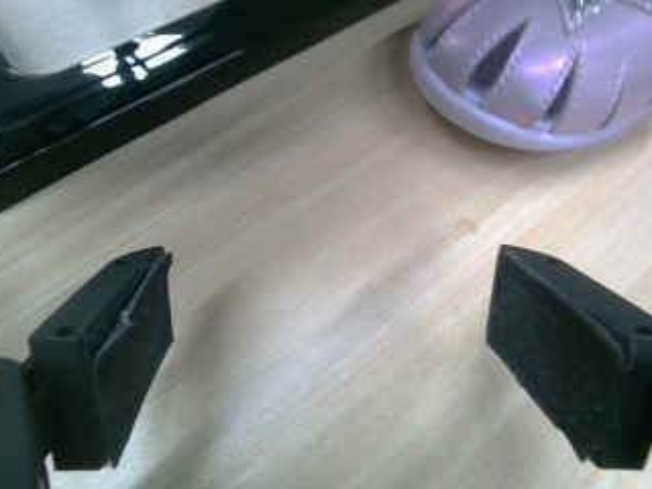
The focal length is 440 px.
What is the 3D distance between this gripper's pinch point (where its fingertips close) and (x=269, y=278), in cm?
1.8

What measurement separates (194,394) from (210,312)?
0.021 m

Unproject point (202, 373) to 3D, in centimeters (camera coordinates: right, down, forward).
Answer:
(-3.1, 3.3, 10.9)

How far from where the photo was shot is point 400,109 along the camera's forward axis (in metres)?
0.158

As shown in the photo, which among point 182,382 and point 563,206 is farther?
point 563,206

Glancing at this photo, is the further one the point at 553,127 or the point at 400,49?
the point at 400,49

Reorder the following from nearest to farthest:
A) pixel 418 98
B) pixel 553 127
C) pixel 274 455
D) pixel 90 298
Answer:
1. pixel 90 298
2. pixel 274 455
3. pixel 553 127
4. pixel 418 98

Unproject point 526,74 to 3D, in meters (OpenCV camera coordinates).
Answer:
(0.056, -0.048, 0.129)

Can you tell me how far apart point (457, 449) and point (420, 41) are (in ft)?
0.399

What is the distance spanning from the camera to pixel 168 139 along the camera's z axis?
5.54 inches

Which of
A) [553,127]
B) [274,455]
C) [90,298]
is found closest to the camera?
[90,298]

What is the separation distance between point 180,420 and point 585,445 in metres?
0.082

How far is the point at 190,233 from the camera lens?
0.126 metres

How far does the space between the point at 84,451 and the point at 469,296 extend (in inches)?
3.98

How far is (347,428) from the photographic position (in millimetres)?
107

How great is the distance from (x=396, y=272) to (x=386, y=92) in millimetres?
71

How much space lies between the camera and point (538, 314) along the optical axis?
0.079 metres

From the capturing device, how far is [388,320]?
12.1 cm

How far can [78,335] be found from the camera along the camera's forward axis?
0.196 feet

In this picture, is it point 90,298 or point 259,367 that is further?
point 259,367

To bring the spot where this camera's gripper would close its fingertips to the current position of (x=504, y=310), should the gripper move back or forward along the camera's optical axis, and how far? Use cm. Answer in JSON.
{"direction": "back", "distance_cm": 2.5}

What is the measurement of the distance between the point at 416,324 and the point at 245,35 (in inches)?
4.42

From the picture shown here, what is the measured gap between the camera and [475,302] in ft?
0.416

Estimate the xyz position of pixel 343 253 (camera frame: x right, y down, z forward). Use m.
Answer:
(0.005, 0.003, 0.129)

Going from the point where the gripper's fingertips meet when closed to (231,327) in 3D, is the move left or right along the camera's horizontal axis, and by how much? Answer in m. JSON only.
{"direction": "left", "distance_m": 0.025}

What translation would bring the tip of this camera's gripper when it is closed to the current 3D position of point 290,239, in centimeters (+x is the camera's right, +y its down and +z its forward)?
(-1.0, -0.9, 1.5)

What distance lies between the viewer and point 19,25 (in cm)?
15.2
